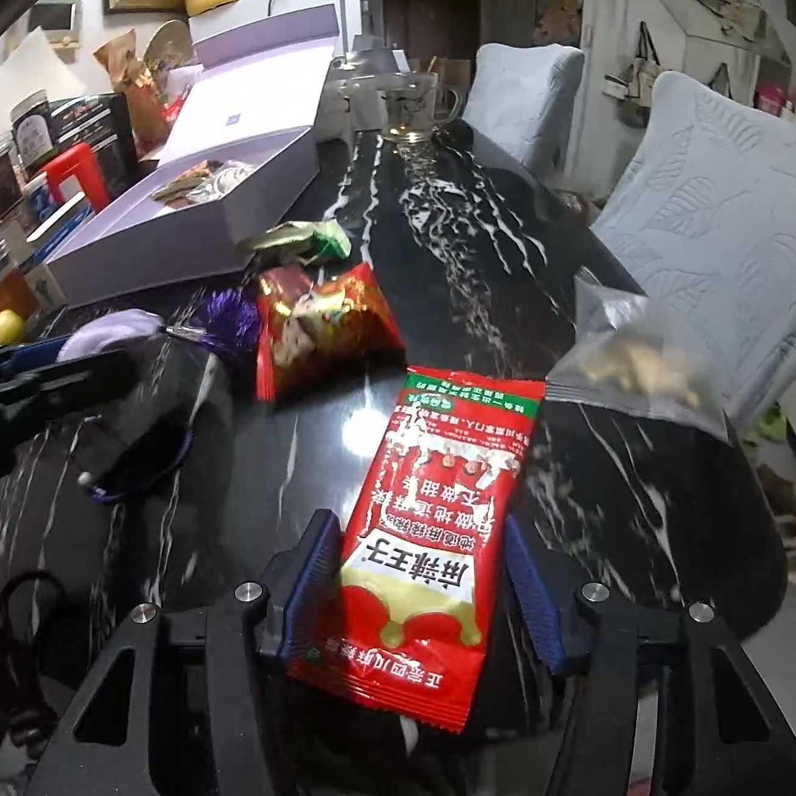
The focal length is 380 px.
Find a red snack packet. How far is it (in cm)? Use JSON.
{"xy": [400, 642], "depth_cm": 9.6}
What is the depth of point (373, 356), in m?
0.174
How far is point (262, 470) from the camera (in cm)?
14.0
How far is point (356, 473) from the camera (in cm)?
13.9
